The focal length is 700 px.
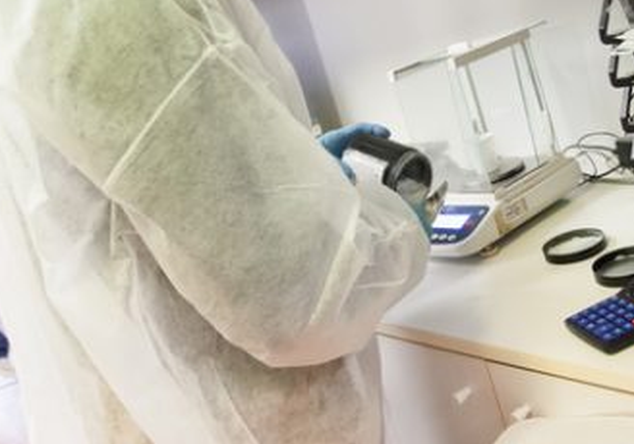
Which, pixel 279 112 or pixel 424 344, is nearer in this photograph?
pixel 279 112

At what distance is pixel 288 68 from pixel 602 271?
49 centimetres

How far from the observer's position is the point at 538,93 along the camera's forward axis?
1348 mm

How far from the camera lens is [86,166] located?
65cm

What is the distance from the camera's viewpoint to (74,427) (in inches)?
31.7

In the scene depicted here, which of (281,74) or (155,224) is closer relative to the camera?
(155,224)

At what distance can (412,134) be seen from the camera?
157 centimetres

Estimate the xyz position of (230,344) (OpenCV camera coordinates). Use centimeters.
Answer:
(-8, 12, 77)

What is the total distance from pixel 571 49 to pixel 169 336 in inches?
38.4

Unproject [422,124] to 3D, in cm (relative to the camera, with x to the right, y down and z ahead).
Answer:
(24, -22, 155)

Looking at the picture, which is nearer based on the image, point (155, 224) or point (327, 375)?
point (155, 224)

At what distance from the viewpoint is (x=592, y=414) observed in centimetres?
76

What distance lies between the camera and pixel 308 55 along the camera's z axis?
205cm

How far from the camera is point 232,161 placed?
0.64m

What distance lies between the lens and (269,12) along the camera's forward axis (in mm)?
2091

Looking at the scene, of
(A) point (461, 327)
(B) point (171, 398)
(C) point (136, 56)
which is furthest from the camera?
(A) point (461, 327)

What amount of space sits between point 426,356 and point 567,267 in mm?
238

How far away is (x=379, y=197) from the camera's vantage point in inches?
31.8

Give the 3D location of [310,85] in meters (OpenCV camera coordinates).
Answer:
(-0.01, -0.42, 2.10)

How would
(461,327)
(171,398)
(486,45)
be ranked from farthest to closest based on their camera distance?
(486,45) > (461,327) > (171,398)

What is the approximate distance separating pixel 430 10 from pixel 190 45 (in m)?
1.07

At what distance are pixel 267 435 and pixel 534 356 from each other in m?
0.31

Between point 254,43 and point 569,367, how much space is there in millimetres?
493
